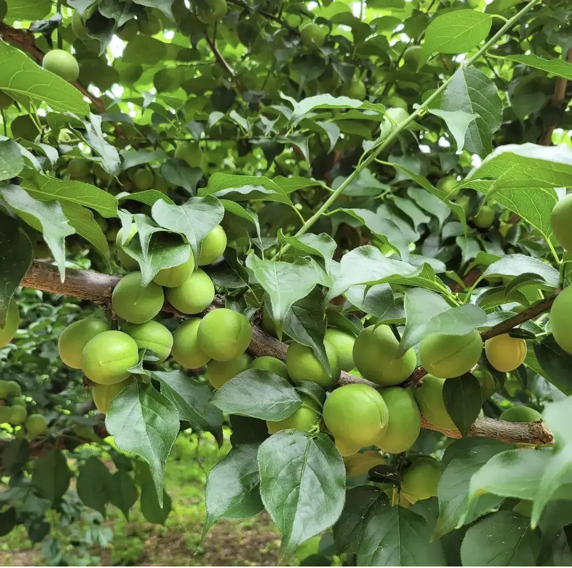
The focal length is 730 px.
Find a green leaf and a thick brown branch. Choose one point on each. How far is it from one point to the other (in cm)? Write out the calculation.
Green leaf: pixel (301, 484), depth: about 41.3 cm
Thick brown branch: pixel (278, 349), depth: about 52.5 cm
Offset across the image: about 6.8 cm
Depth offset = 52.5 - 41.3 = 11.2 cm
Total distance = sqrt(offset across the image^2 + depth offset^2) = sqrt(6.8^2 + 11.2^2) = 13.1 cm
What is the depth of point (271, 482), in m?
0.406
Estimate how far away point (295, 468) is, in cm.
41.7
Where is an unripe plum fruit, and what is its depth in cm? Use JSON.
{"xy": [355, 417], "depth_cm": 43.2}
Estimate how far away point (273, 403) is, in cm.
44.1
